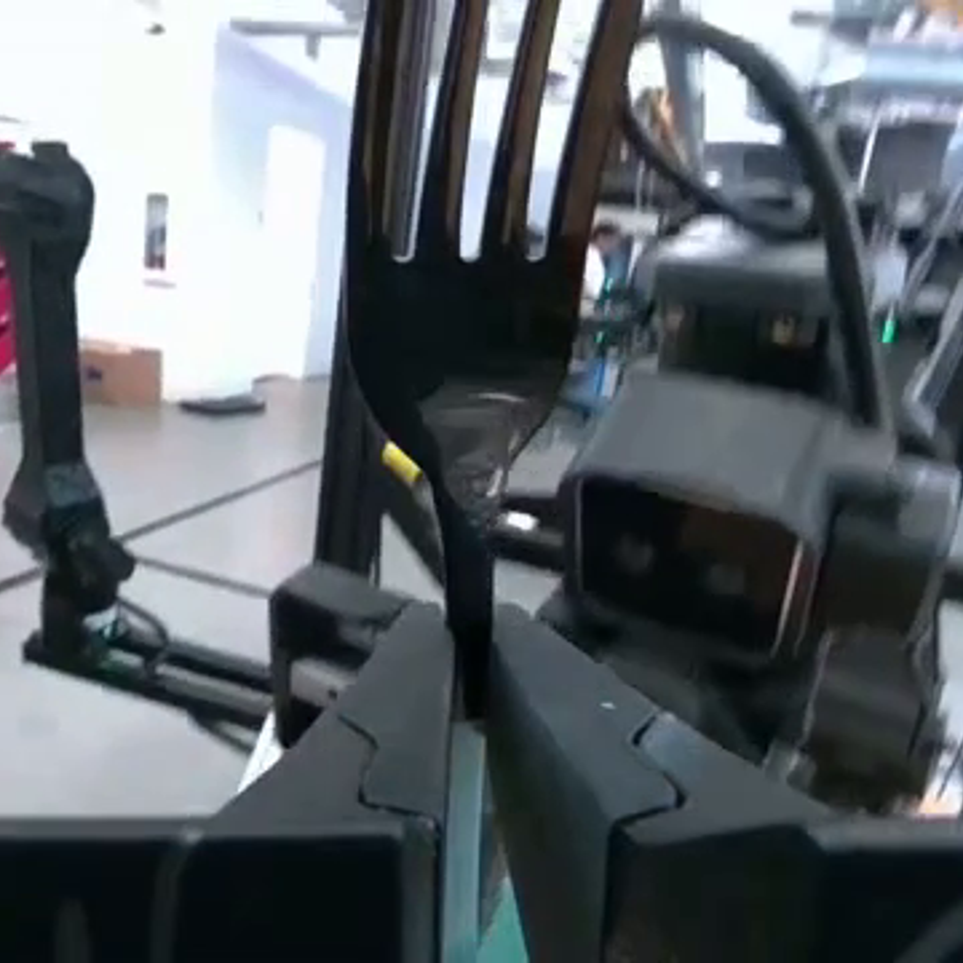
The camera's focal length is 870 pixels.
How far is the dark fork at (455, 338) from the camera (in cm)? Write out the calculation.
Real span ≈ 2.9 cm
Opposite edges: (342, 315), (568, 361)
Apparent span = √((568 - 342)² + (361 - 315)²) = 231 px
Depth = focal length · real span / apparent span = 870 · 2.9 / 231 = 10.9 cm
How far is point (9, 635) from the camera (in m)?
2.50
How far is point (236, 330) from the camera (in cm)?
547.4
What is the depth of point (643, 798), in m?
0.06
